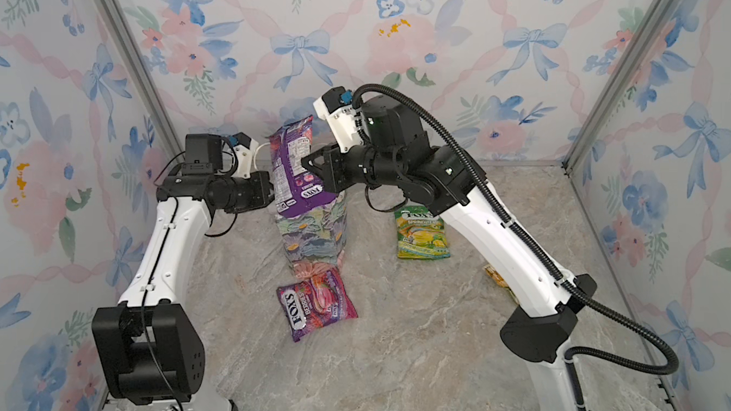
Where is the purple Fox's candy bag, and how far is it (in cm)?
(318, 300), 91.2 cm
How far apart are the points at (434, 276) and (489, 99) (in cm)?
50.5
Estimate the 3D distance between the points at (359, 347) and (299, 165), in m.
0.439
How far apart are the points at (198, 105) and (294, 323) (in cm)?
64.8
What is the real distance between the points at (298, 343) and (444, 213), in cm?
52.0
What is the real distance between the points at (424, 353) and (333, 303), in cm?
22.4
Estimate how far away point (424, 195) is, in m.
0.500
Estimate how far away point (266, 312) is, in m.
0.932
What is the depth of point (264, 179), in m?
0.747
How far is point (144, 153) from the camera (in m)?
1.069
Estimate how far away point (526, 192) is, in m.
1.168
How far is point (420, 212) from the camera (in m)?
1.096
